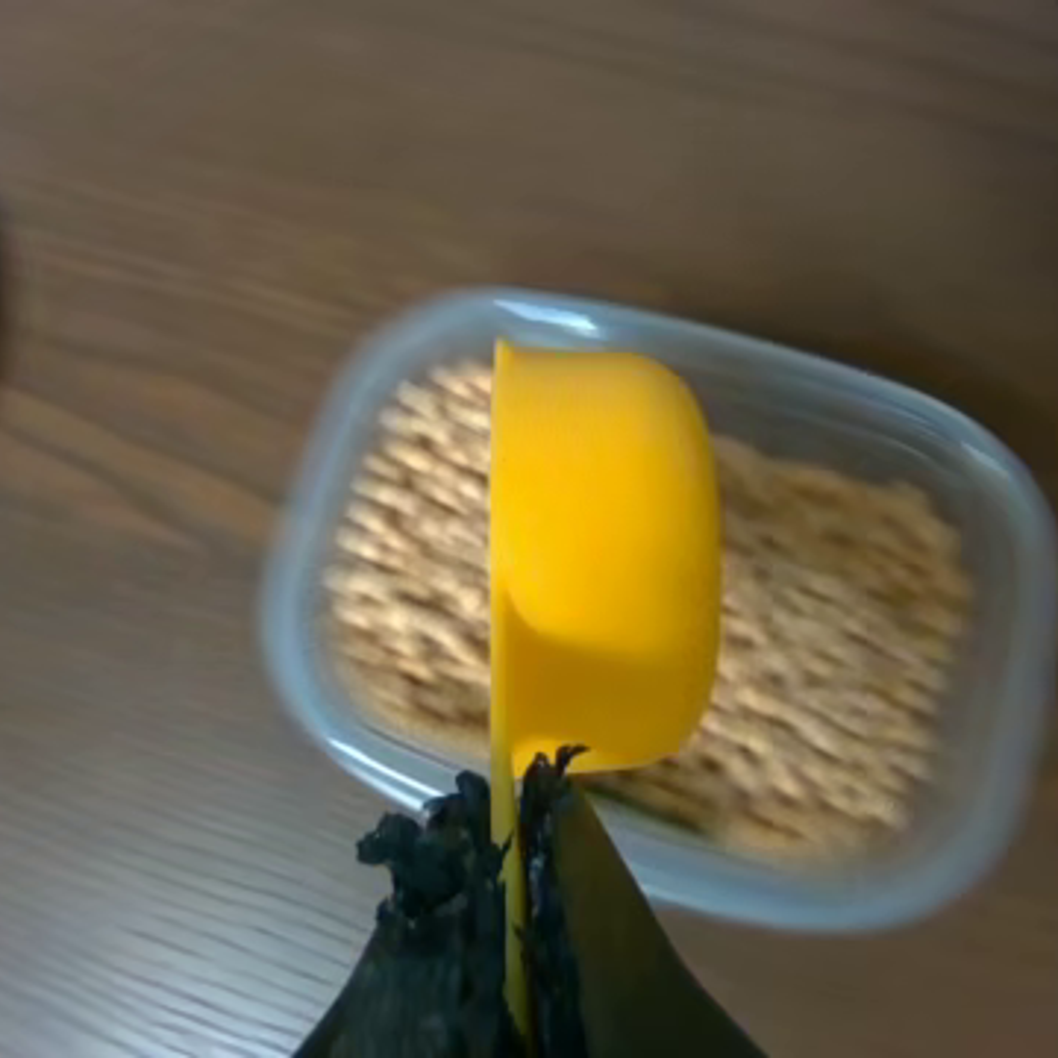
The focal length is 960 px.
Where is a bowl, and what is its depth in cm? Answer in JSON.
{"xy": [800, 407], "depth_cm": 22.1}
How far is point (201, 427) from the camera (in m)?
0.305
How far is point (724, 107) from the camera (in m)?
0.309
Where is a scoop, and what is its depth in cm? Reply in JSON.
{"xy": [603, 495], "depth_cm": 11.5}
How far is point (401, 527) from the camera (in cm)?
22.8
